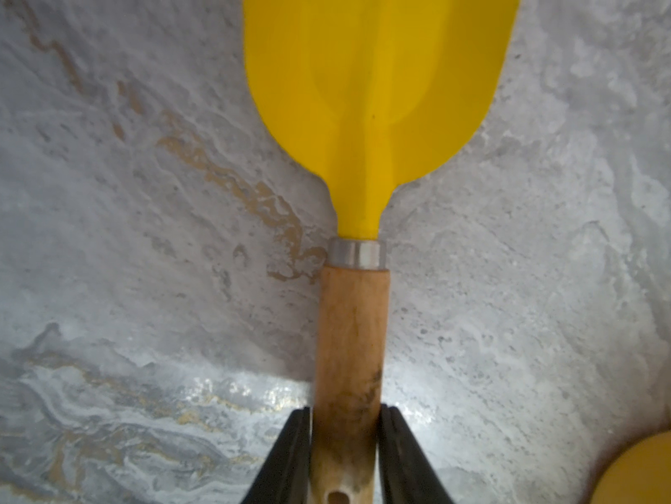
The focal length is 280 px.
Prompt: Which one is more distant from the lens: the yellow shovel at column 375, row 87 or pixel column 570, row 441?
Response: pixel column 570, row 441

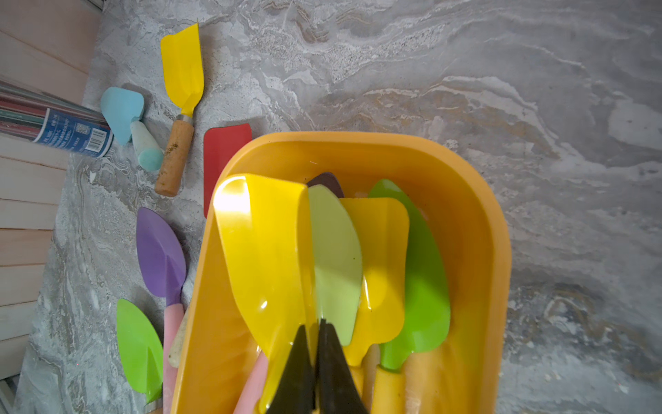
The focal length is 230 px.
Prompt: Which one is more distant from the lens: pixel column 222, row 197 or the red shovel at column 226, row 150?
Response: the red shovel at column 226, row 150

